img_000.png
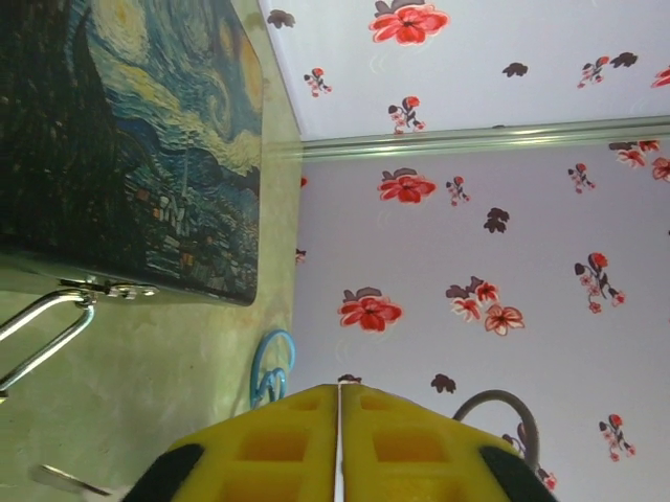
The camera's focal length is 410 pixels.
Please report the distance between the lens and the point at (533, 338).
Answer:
727 mm
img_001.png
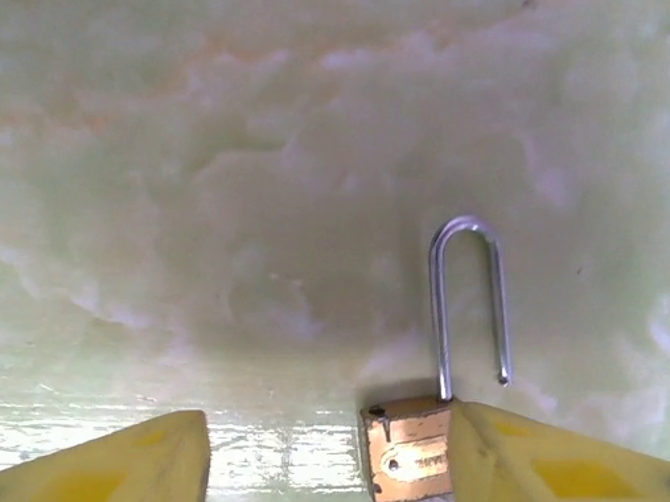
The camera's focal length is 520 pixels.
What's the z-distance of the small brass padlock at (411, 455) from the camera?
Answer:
152 mm
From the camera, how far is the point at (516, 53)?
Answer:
159 mm
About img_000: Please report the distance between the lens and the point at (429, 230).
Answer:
829 mm
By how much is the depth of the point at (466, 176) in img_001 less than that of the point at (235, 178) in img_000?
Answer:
83 mm
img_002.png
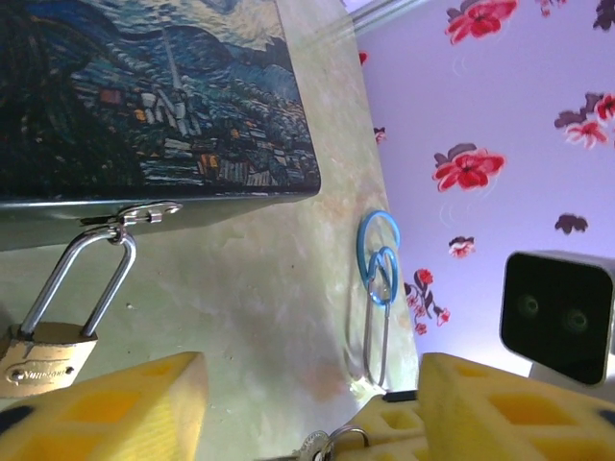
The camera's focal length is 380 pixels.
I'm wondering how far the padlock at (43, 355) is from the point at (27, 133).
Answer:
88 mm
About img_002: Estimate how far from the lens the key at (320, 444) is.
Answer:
109 mm
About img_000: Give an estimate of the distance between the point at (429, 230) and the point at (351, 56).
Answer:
358 mm
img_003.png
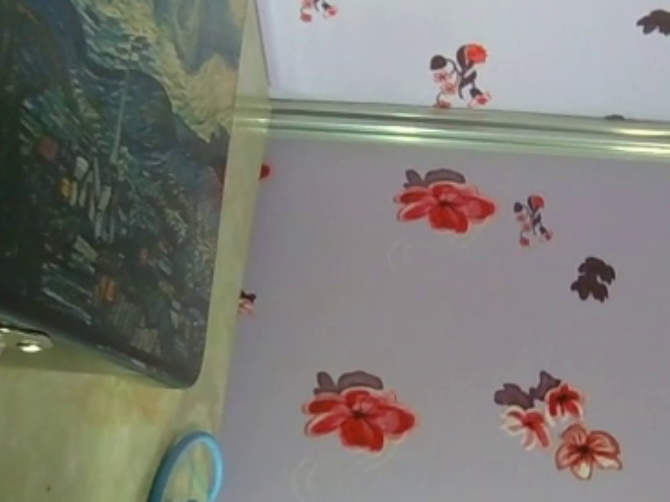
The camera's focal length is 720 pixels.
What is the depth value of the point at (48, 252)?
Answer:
132 mm
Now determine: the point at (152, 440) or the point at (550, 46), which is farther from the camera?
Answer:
the point at (550, 46)
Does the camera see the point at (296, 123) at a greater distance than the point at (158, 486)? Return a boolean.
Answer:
true
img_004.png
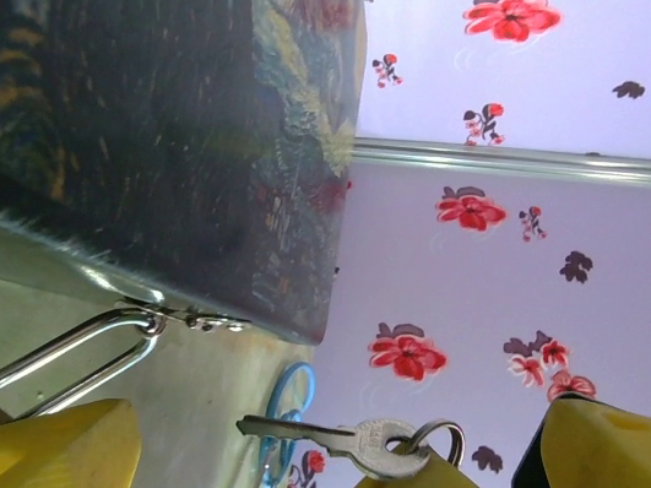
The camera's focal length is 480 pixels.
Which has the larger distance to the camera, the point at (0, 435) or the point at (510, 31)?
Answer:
the point at (510, 31)
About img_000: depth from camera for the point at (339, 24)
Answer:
643 mm
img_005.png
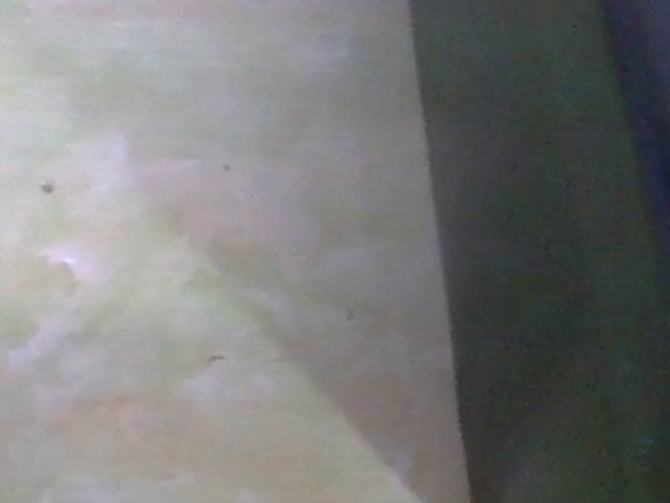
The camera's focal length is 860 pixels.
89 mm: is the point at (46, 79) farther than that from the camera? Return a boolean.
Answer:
true
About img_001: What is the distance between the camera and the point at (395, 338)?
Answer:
159 mm
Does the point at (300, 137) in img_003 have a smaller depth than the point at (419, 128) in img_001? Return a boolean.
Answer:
false
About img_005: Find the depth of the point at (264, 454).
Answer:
141 mm
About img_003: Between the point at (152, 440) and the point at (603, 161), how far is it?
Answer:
654 mm
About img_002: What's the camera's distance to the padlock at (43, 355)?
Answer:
135 mm
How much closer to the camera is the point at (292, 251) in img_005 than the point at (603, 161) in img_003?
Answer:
731 mm
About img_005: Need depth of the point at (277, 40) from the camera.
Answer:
175 mm
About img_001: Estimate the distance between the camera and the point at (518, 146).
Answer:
161 mm
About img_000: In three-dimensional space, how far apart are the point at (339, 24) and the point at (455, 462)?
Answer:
700 mm
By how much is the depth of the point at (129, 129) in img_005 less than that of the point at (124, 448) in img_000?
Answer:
100 mm
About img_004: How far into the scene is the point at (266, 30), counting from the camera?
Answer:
115 mm
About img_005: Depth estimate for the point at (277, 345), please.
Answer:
149 mm
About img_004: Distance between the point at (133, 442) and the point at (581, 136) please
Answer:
861 mm
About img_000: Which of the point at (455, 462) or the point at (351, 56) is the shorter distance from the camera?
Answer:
the point at (455, 462)
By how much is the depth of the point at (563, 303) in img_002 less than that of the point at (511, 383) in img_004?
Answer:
576 mm
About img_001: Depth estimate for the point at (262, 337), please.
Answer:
154 mm
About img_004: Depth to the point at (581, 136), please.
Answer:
786 mm
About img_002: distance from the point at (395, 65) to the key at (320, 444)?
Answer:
776 mm
